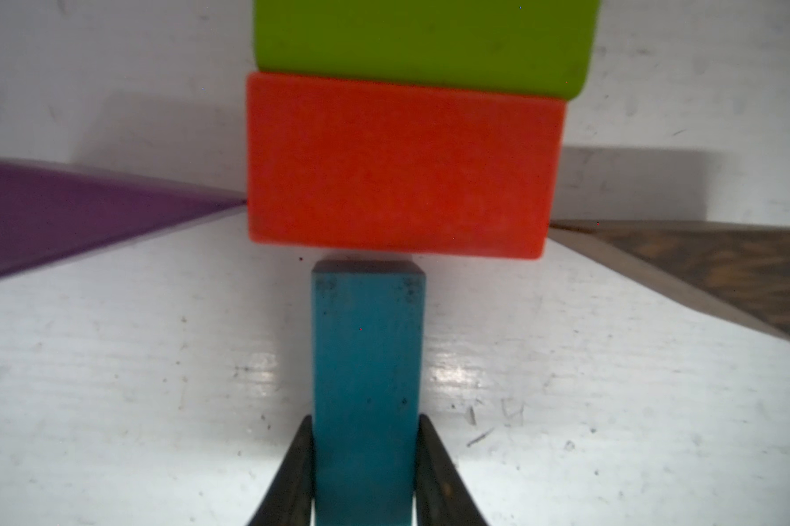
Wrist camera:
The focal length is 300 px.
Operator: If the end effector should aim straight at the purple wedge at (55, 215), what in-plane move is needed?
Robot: left: 2.3 inches and up: 2.7 inches
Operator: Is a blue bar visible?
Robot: yes
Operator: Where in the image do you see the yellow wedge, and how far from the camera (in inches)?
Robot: not in the image
